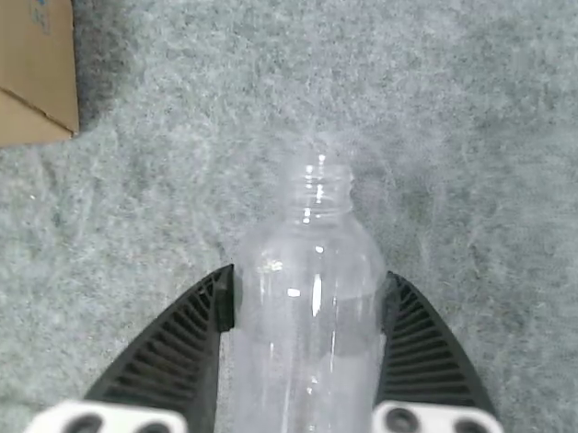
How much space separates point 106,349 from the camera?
17.6cm

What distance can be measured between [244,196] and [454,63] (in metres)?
0.110

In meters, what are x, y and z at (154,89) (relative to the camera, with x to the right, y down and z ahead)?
(-0.060, -0.057, 0.188)

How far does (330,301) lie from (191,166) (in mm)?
88

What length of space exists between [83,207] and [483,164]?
0.571 feet

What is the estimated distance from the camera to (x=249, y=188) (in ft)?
0.594

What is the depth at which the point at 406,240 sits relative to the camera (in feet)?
0.577

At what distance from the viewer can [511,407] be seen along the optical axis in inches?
6.51

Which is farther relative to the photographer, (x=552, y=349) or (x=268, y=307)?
(x=552, y=349)

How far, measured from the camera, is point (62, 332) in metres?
0.177

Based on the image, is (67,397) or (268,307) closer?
(268,307)

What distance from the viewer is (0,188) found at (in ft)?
0.605

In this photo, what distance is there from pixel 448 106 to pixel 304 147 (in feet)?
0.217

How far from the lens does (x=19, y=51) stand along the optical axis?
14.5cm

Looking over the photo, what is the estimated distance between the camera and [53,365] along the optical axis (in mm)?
176

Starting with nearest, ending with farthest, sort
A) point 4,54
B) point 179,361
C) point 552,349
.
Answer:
point 179,361, point 4,54, point 552,349

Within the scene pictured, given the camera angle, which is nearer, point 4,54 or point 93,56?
point 4,54

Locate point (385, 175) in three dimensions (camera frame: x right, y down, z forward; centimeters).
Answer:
(4.2, -1.8, 17.9)

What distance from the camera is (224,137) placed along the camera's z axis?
184mm

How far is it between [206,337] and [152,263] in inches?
3.33

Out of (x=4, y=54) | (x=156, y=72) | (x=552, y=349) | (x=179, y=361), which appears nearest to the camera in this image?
(x=179, y=361)

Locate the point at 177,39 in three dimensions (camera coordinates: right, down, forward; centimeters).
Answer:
(-5.1, -8.0, 19.0)

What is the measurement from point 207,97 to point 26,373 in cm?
14.0
